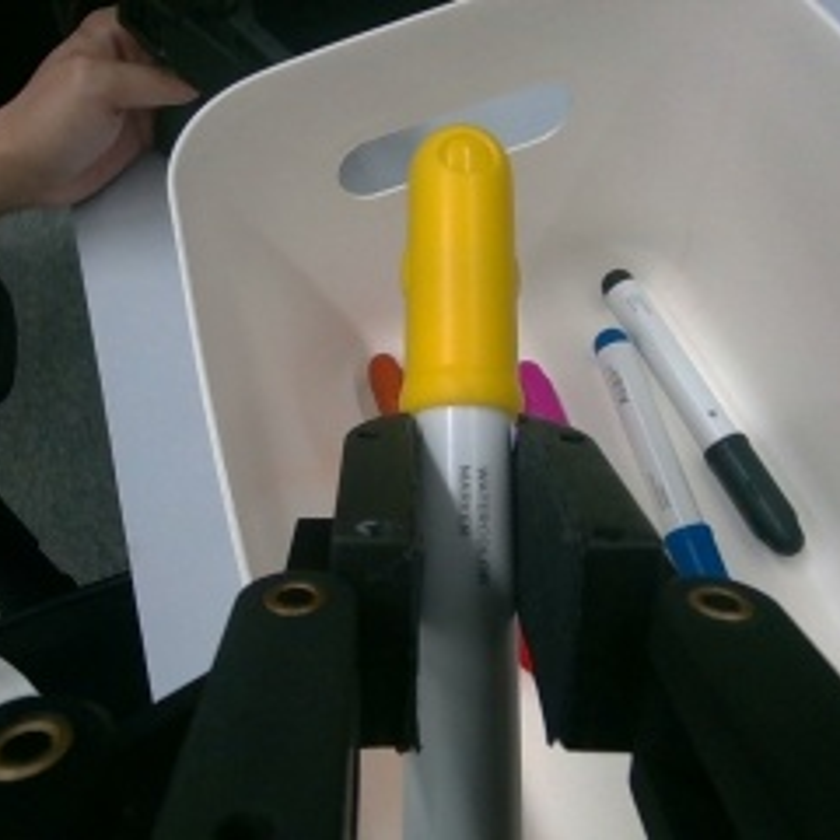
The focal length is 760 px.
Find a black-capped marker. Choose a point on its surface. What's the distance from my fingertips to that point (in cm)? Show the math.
Where the fingertips would meet: pixel (448, 465), depth ≈ 11.2 cm
Black-capped marker: pixel (768, 512), depth ≈ 27.0 cm
Forward = object depth - fingertip depth = 27.0 - 11.2 = 15.8 cm
Right of the fingertips ≈ 12.6 cm
Down from the fingertips ≈ 2.6 cm
Distance = sqrt(forward^2 + right^2 + down^2) = sqrt(15.8^2 + 12.6^2 + 2.6^2) = 20.4 cm
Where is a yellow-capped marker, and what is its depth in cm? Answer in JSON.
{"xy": [456, 253], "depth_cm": 11.6}
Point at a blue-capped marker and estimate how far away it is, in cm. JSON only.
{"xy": [691, 544], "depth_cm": 26.6}
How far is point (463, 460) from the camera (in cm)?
9.9
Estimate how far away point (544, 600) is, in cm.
8.3
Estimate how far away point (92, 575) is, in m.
1.058
